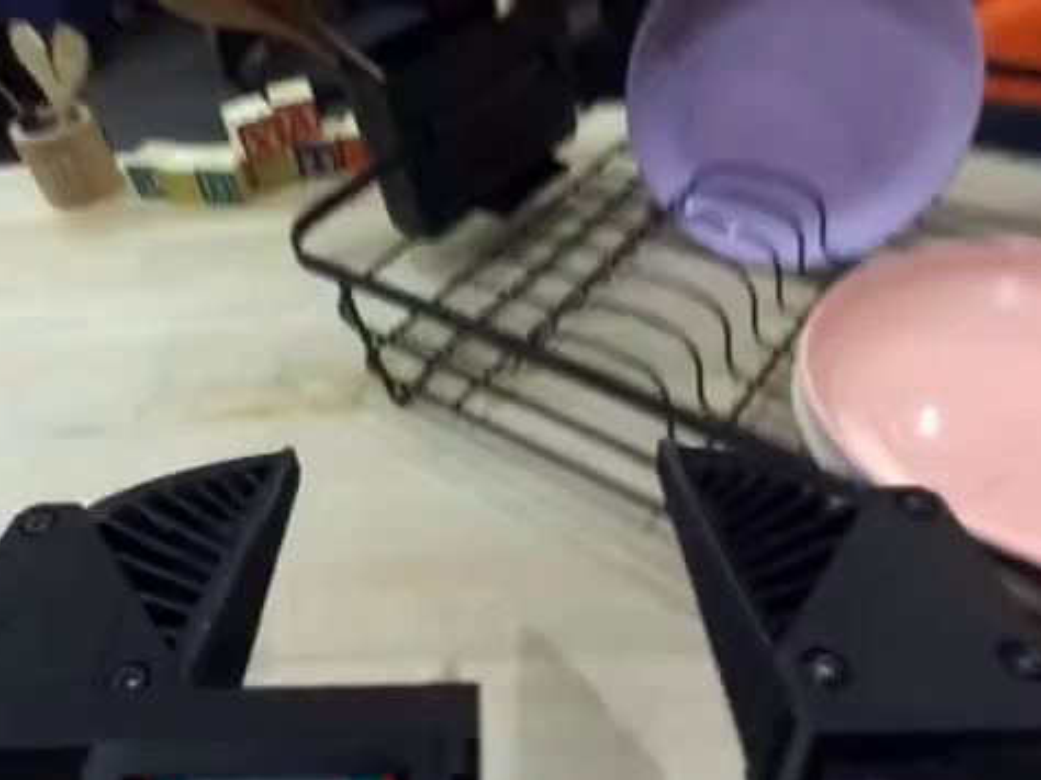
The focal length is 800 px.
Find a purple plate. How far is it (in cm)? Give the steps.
Position in the image: (800, 97)
Endpoints: (631, 134), (971, 134)
Size in the image = 971 - 631 = 340 px
Actual size ≈ 17.1 cm
Distance from the camera = focal length * actual size / size in the image = 800 * 17.1 / 340 = 40.2 cm
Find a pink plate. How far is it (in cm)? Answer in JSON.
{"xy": [980, 348], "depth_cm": 34.2}
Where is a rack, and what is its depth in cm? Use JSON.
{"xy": [556, 326], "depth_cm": 43.7}
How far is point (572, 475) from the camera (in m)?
0.37
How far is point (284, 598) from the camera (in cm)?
33.9
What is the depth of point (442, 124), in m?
0.42
